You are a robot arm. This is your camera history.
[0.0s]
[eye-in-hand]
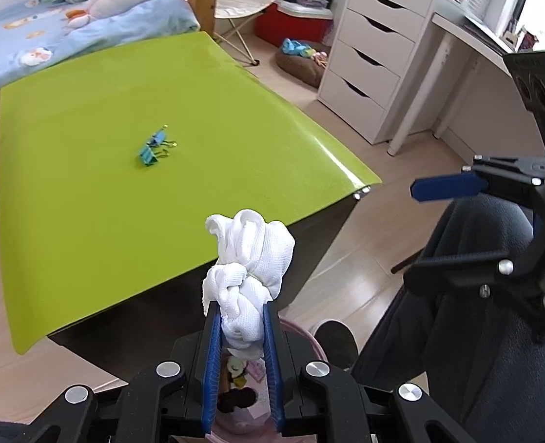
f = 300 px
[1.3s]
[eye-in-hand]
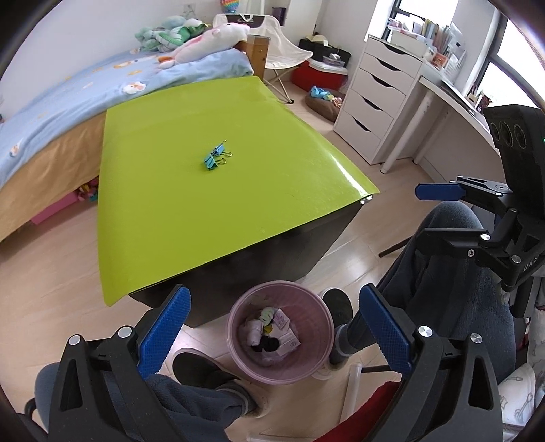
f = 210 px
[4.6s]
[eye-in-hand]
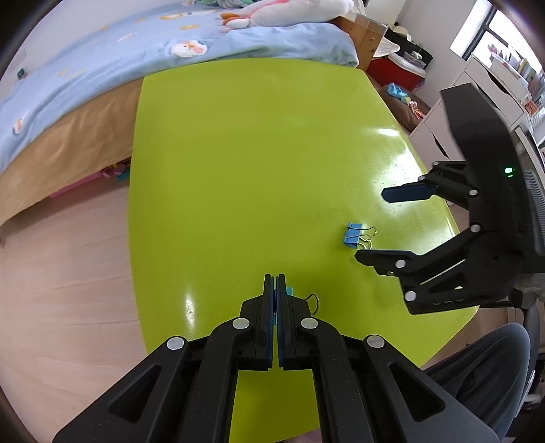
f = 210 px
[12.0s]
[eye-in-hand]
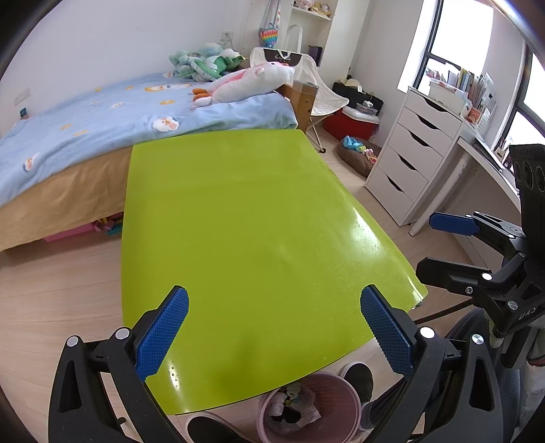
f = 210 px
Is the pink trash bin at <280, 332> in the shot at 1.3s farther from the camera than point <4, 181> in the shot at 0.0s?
Yes.
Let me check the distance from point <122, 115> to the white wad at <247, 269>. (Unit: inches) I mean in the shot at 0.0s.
14.2 inches.
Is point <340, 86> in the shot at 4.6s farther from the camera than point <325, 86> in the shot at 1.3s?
No.
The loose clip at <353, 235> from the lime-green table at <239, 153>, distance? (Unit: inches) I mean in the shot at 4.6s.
6.0 inches.
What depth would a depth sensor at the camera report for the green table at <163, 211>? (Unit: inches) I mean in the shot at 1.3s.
9.9 inches.
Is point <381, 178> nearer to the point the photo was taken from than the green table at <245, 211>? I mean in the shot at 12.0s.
No.
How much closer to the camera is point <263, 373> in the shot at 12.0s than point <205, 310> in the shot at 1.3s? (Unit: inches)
8.7 inches.
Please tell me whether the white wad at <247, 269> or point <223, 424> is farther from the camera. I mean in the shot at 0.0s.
Point <223, 424>.
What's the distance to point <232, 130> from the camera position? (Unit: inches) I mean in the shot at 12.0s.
21.1 inches.
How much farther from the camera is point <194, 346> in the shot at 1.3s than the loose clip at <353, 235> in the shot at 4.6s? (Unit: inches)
11.2 inches.
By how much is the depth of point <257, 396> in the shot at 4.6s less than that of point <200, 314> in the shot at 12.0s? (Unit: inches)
3.2 inches.
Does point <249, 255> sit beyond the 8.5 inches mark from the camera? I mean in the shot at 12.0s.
Yes.
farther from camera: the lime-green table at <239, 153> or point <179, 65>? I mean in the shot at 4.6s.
Point <179, 65>.
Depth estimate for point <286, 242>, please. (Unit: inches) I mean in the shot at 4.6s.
7.7 inches.
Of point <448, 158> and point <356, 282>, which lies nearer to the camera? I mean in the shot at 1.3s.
Point <356, 282>.
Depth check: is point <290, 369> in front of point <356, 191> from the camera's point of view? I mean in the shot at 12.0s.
Yes.
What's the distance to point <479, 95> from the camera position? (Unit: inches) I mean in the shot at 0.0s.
43.3 inches.
